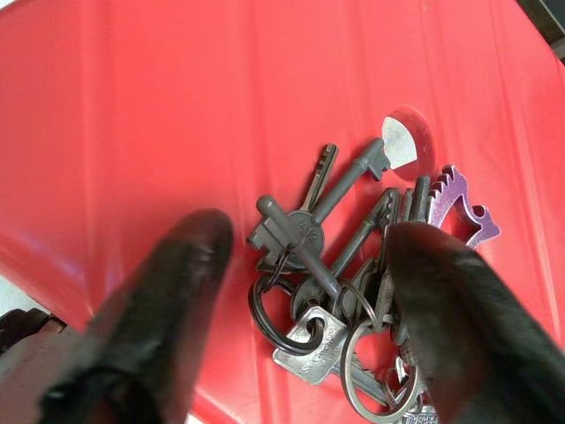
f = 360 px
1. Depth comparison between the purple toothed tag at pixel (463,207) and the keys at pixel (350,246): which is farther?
The purple toothed tag
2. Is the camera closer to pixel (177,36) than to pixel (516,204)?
Yep
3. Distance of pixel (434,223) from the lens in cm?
About 14.2 cm
